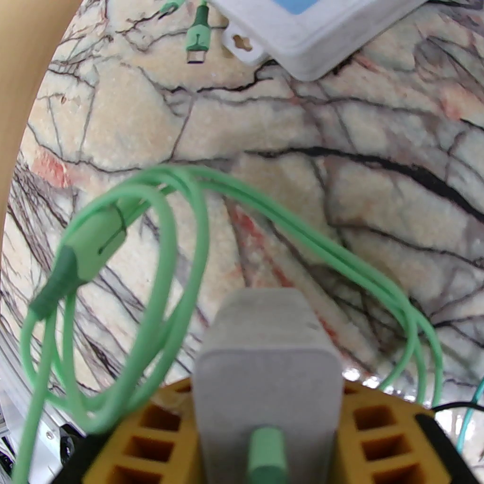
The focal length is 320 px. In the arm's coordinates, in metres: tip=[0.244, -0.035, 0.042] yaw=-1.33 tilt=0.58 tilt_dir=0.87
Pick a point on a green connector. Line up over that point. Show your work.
Green connector: pixel (263, 454)
Where the gripper would land: (284, 339)
Offset right in the image ≈ 0.018 m (as if seen from straight overhead; perspective puts the point's pixel left of the landing spot)
Offset up in the image ≈ 0.004 m
Image right, in the arm's axes = (cos(yaw), sin(yaw)) = (cos(-1.33), sin(-1.33)) = (0.238, -0.971)
Image up, in the arm's axes = (-sin(yaw), cos(yaw)) = (0.971, 0.238)
Move = offset right × image right + offset up × image up = 0.018 × (0.238, -0.971) + 0.004 × (0.971, 0.238) = (0.008, -0.017) m
Goal = tip + move = (0.244, -0.035) + (0.008, -0.017) = (0.252, -0.052) m
Length of the move = √(0.008² + (-0.017)²) = 0.019 m
Lined up already (within 0.02 m)? 0.019 < 0.02, so yes
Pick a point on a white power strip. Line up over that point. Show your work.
White power strip: pixel (314, 29)
Where the gripper would land: (284, 339)
Offset right in the image ≈ 0.020 m
Offset up in the image ≈ 0.115 m
Image right, in the arm's axes = (cos(yaw), sin(yaw)) = (cos(-1.33), sin(-1.33)) = (0.238, -0.971)
Image up, in the arm's axes = (-sin(yaw), cos(yaw)) = (0.971, 0.238)
Move = offset right × image right + offset up × image up = 0.020 × (0.238, -0.971) + 0.115 × (0.971, 0.238) = (0.116, 0.008) m
Goal = tip + move = (0.244, -0.035) + (0.116, 0.008) = (0.360, -0.027) m
Length of the move = √(0.116² + 0.008²) = 0.116 m
Lined up already (within 0.02 m)? 0.116 ≥ 0.02, so no
